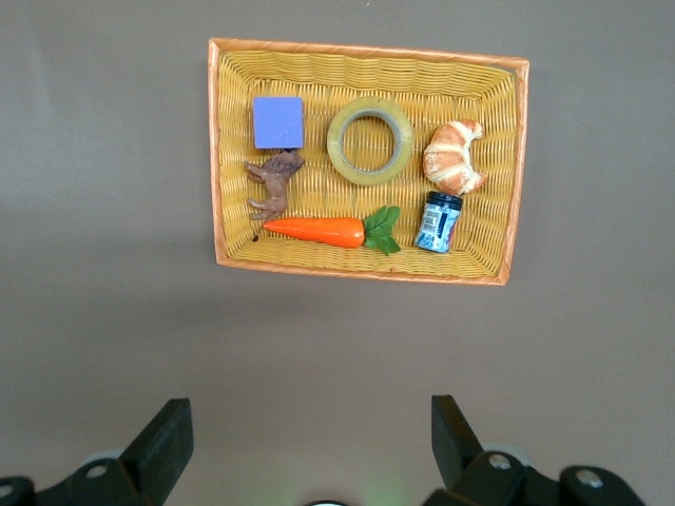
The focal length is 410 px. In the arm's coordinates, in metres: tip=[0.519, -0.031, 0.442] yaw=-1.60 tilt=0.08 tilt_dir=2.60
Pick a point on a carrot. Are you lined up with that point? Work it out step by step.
Carrot: at (345, 232)
Going straight down, the gripper lands at: (340, 243)
Error right in the image ≈ 0.007 m
Error up in the image ≈ 0.015 m
Image right, in the arm's axes = (cos(yaw), sin(yaw)) = (cos(-1.60), sin(-1.60)) = (-0.029, -1.000)
Image up, in the arm's axes = (-sin(yaw), cos(yaw)) = (1.000, -0.029)
Move = error right · image right + error up · image up = 0.007 · (-0.029, -1.000) + 0.015 · (1.000, -0.029) = (0.015, -0.007) m
New position = tip + move = (0.519, -0.031) + (0.015, -0.007) = (0.534, -0.038) m
Length of the move = √(0.015² + (-0.007)²) = 0.017 m
Lined up (within 0.02 m)? 0.017 < 0.02, so yes
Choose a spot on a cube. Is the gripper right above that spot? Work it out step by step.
Cube: at (277, 115)
Going straight down, the gripper lands at: (340, 243)
Error right in the image ≈ -0.075 m
Error up in the image ≈ 0.166 m
Image right, in the arm's axes = (cos(yaw), sin(yaw)) = (cos(-1.60), sin(-1.60)) = (-0.029, -1.000)
Image up, in the arm's axes = (-sin(yaw), cos(yaw)) = (1.000, -0.029)
Move = error right · image right + error up · image up = -0.075 · (-0.029, -1.000) + 0.166 · (1.000, -0.029) = (0.168, 0.070) m
New position = tip + move = (0.519, -0.031) + (0.168, 0.070) = (0.687, 0.039) m
Length of the move = √(0.168² + 0.070²) = 0.182 m
Lined up (within 0.02 m)? 0.182 ≥ 0.02, so no
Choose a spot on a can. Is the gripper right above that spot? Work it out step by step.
Can: at (441, 208)
Going straight down, the gripper lands at: (340, 243)
Error right in the image ≈ 0.135 m
Error up in the image ≈ 0.049 m
Image right, in the arm's axes = (cos(yaw), sin(yaw)) = (cos(-1.60), sin(-1.60)) = (-0.029, -1.000)
Image up, in the arm's axes = (-sin(yaw), cos(yaw)) = (1.000, -0.029)
Move = error right · image right + error up · image up = 0.135 · (-0.029, -1.000) + 0.049 · (1.000, -0.029) = (0.045, -0.136) m
New position = tip + move = (0.519, -0.031) + (0.045, -0.136) = (0.564, -0.167) m
Length of the move = √(0.045² + (-0.136)²) = 0.143 m
Lined up (within 0.02 m)? 0.143 ≥ 0.02, so no
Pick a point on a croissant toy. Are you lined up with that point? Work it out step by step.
Croissant toy: at (446, 163)
Going straight down, the gripper lands at: (340, 243)
Error right in the image ≈ 0.138 m
Error up in the image ≈ 0.106 m
Image right, in the arm's axes = (cos(yaw), sin(yaw)) = (cos(-1.60), sin(-1.60)) = (-0.029, -1.000)
Image up, in the arm's axes = (-sin(yaw), cos(yaw)) = (1.000, -0.029)
Move = error right · image right + error up · image up = 0.138 · (-0.029, -1.000) + 0.106 · (1.000, -0.029) = (0.102, -0.141) m
New position = tip + move = (0.519, -0.031) + (0.102, -0.141) = (0.621, -0.172) m
Length of the move = √(0.102² + (-0.141)²) = 0.174 m
Lined up (within 0.02 m)? 0.174 ≥ 0.02, so no
